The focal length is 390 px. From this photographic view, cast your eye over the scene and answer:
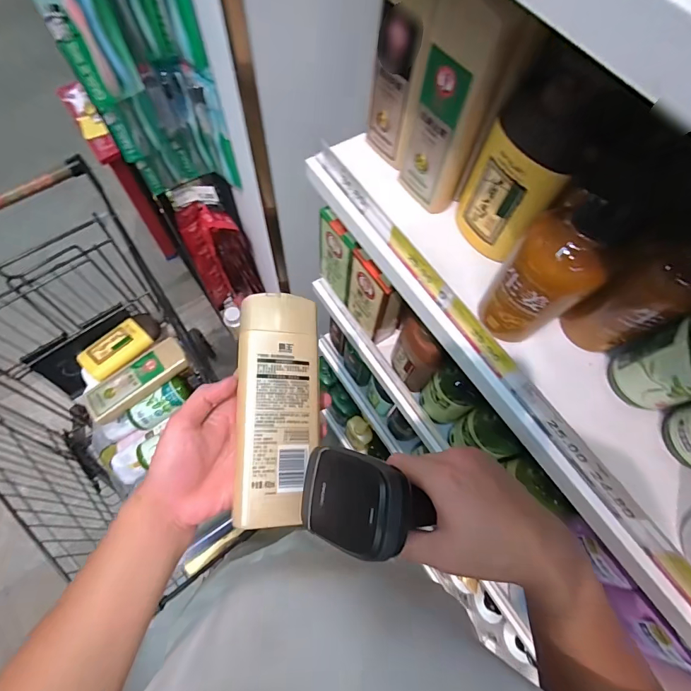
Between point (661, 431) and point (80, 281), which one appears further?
point (80, 281)

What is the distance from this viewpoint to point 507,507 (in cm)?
28.3

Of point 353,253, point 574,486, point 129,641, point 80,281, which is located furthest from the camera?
point 80,281

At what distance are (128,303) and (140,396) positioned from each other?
234 mm

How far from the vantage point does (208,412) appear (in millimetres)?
352

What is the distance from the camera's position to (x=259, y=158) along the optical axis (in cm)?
62.7

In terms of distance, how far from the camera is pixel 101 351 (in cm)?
82.6

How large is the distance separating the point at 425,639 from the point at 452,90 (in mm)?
451

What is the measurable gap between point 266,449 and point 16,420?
2.777 feet

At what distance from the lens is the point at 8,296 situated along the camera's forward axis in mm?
712

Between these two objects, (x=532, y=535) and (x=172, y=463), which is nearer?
(x=532, y=535)

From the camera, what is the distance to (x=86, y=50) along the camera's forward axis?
489 millimetres

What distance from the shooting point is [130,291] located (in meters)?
0.88

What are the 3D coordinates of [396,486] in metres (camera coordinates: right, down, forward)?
(0.034, 0.096, 0.266)

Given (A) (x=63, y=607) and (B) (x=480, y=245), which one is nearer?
(A) (x=63, y=607)

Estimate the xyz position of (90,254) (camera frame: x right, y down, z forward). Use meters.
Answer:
(-0.499, -0.179, 0.768)

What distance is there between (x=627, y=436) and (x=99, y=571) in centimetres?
49.1

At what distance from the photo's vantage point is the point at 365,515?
26.9cm

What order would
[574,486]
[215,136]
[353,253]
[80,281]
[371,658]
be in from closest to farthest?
[371,658] < [574,486] < [353,253] < [215,136] < [80,281]

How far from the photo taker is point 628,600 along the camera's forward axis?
1.458ft

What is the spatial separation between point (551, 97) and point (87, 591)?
0.53 meters

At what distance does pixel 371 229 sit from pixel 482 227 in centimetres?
12.9

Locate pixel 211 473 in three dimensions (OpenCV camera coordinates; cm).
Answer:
(-11.9, 11.4, 34.8)
